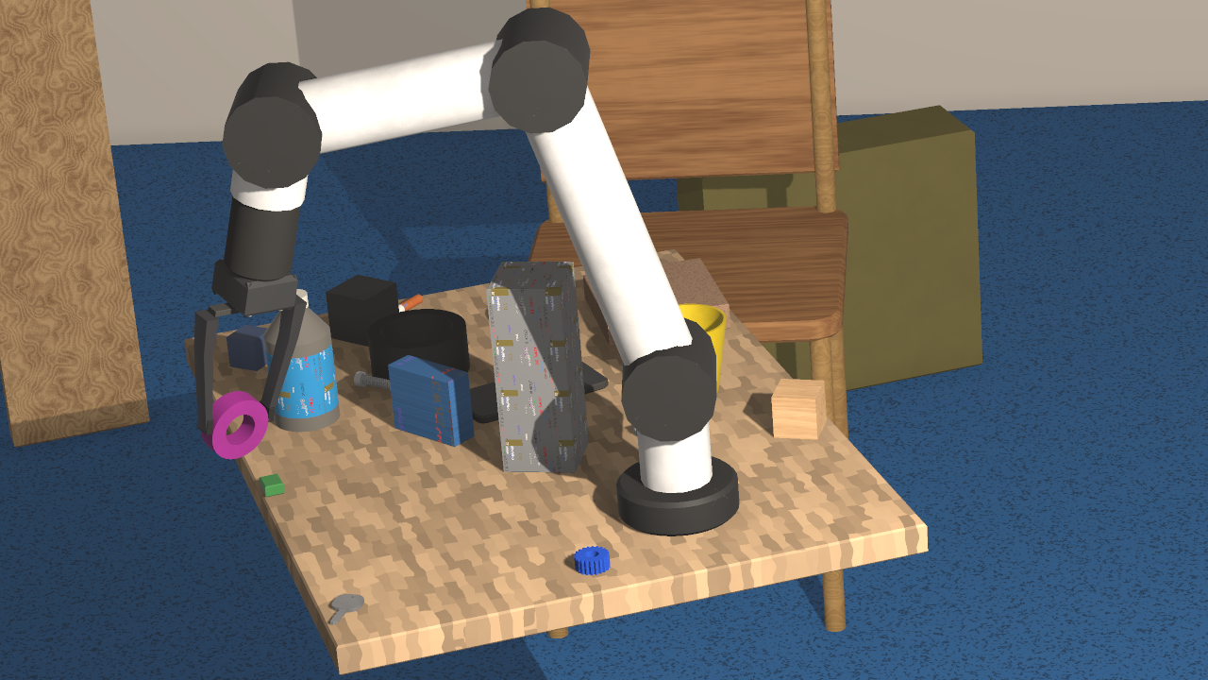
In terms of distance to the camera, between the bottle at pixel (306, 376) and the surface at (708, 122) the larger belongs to the surface at (708, 122).
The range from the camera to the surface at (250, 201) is 304 centimeters.
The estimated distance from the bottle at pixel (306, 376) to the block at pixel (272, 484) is 16 centimeters.
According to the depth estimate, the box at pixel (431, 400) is 337 centimeters from the camera.
